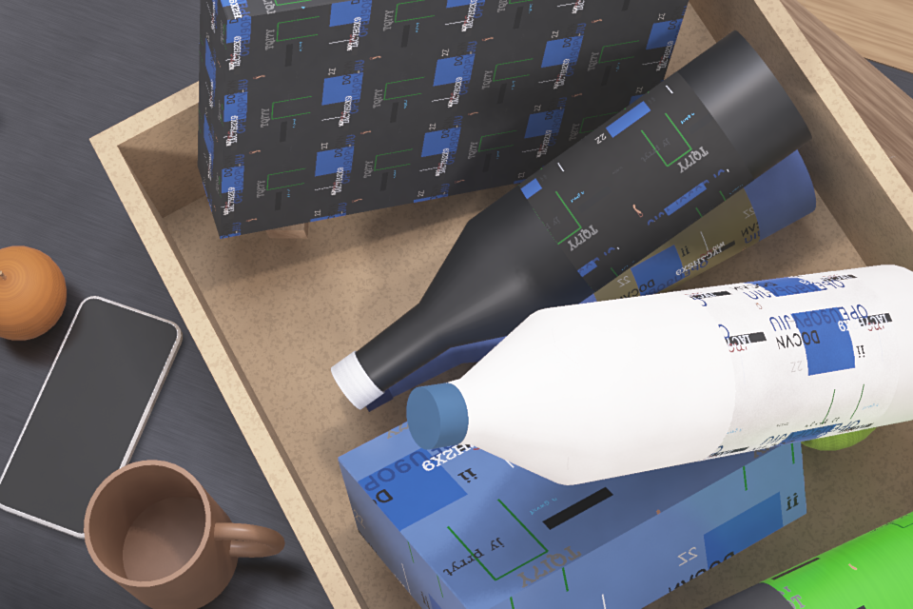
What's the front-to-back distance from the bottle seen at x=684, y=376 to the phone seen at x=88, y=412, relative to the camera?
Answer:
Approximately 0.29 m
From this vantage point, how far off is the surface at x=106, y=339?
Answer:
Approximately 1.26 m
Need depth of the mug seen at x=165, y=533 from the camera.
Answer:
Approximately 1.22 m
